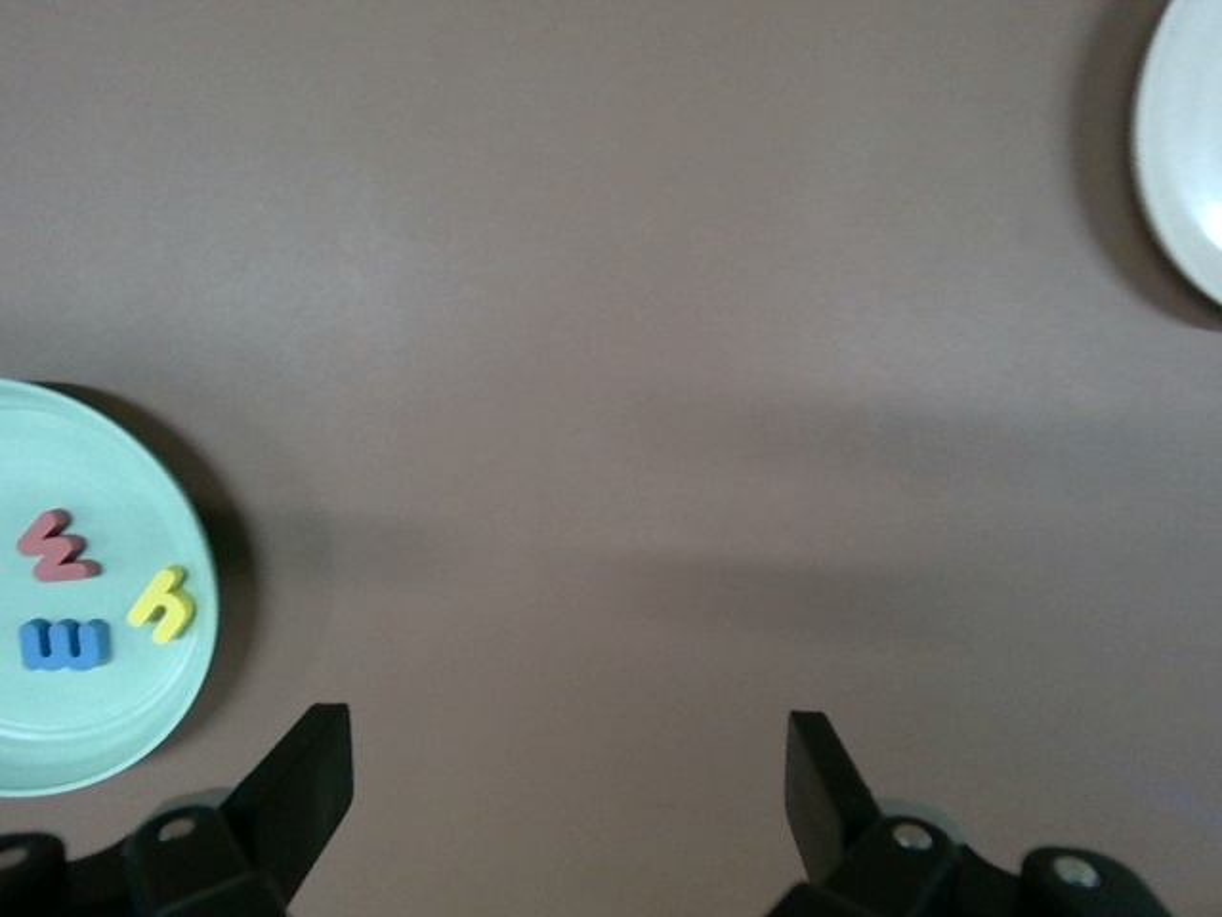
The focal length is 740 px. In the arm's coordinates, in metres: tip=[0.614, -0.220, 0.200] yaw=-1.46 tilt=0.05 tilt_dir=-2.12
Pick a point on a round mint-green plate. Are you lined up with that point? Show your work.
Round mint-green plate: pixel (79, 725)
Spot straight below the gripper: (580, 544)
Gap right in the image ~ -0.252 m
Gap up in the image ~ -0.083 m
Image right, in the arm's axes = (cos(yaw), sin(yaw)) = (cos(-1.46), sin(-1.46)) = (0.111, -0.994)
Image up, in the arm's axes = (-sin(yaw), cos(yaw)) = (0.994, 0.111)
Move = gap right * image right + gap up * image up = -0.252 * (0.111, -0.994) + (-0.083) * (0.994, 0.111) = (-0.110, 0.241) m
Target = tip + move = (0.614, -0.220) + (-0.110, 0.241) = (0.504, 0.021) m
Distance to move = sqrt((-0.110)**2 + 0.241**2) = 0.265 m
Lined up (within 0.02 m)? 0.265 >= 0.02, so no
